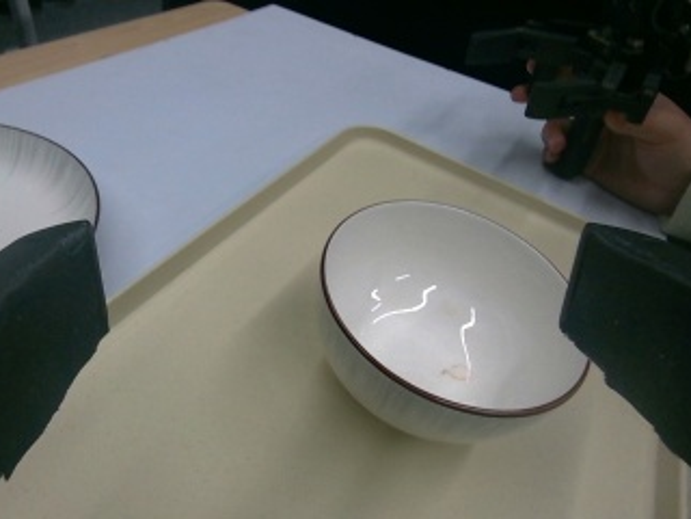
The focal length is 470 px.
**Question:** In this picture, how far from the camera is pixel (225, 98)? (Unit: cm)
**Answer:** Approximately 41.4cm

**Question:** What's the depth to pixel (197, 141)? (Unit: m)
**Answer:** Approximately 0.356m

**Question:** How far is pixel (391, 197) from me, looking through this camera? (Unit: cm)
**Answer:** Approximately 35.3cm

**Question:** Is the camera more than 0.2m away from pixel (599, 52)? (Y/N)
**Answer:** Y

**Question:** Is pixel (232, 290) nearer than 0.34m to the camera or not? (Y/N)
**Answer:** Y

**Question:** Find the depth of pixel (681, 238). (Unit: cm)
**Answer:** Approximately 38.4cm

